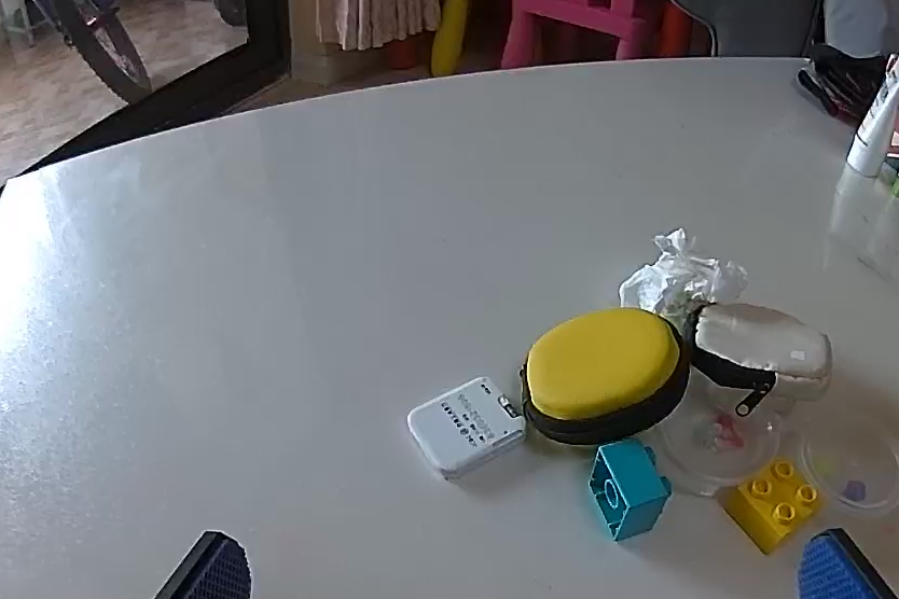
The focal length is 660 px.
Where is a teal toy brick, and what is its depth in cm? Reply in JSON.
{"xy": [628, 491], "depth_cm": 26.2}
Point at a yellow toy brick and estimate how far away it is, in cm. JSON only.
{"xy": [773, 501], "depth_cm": 27.7}
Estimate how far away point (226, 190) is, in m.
0.434
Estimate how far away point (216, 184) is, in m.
0.438
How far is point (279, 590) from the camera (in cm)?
25.4
